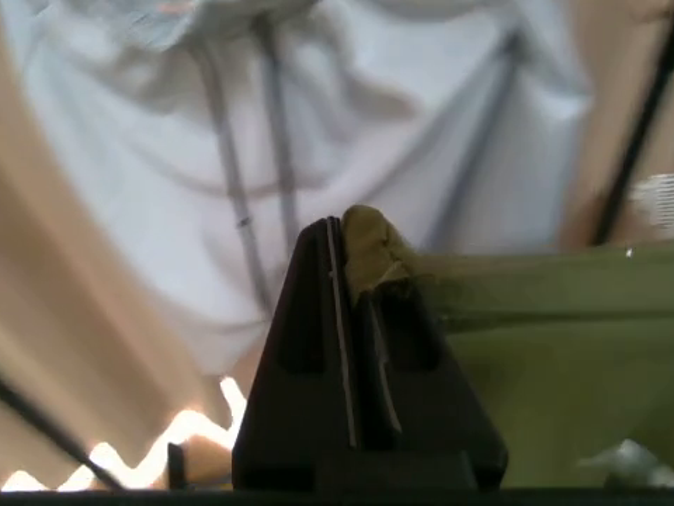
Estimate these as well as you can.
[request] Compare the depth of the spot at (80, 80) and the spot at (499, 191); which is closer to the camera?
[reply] The spot at (499, 191).
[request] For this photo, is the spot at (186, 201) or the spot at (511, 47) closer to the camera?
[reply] The spot at (511, 47).
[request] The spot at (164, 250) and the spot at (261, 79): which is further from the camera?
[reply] The spot at (164, 250).
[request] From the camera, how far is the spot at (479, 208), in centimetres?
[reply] 25.3cm.
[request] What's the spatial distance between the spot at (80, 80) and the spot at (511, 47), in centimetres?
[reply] 36.0cm.
